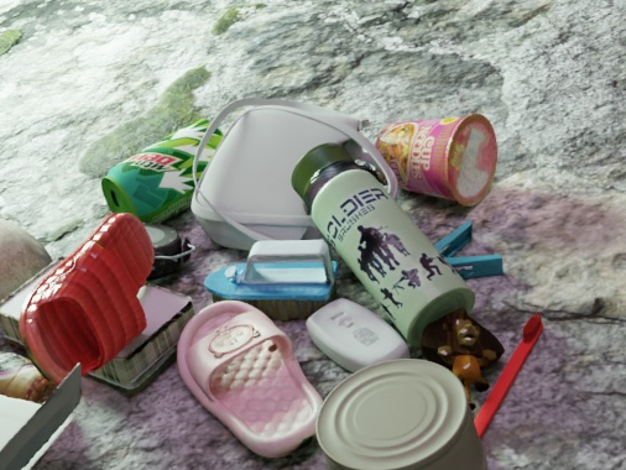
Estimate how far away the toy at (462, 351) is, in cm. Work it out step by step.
Edges: (427, 325), (489, 387)
Physical size across the view ≈ 7.8 cm
Apparent size = sqrt((489 - 427)^2 + (387 - 325)^2) = 88 px
Focal length ≈ 1140 px
Distance from the camera = focal length * physical size / apparent size = 1140 * 7.8 / 88 = 101.0 cm
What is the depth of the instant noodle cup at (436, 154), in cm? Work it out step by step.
Edges: (377, 147), (497, 148)
Physical size across the view ≈ 13.1 cm
Apparent size = sqrt((497 - 377)^2 + (148 - 147)^2) = 120 px
Distance from the camera = focal length * physical size / apparent size = 1140 * 13.1 / 120 = 124.5 cm
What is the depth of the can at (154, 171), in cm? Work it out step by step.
Edges: (105, 201), (222, 136)
Physical size across the view ≈ 15.7 cm
Apparent size = sqrt((222 - 105)^2 + (201 - 136)^2) = 134 px
Distance from the camera = focal length * physical size / apparent size = 1140 * 15.7 / 134 = 133.6 cm
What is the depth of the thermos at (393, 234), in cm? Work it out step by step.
Edges: (308, 151), (440, 317)
Physical size across the view ≈ 20.7 cm
Apparent size = sqrt((440 - 308)^2 + (317 - 151)^2) = 212 px
Distance from the camera = focal length * physical size / apparent size = 1140 * 20.7 / 212 = 111.3 cm
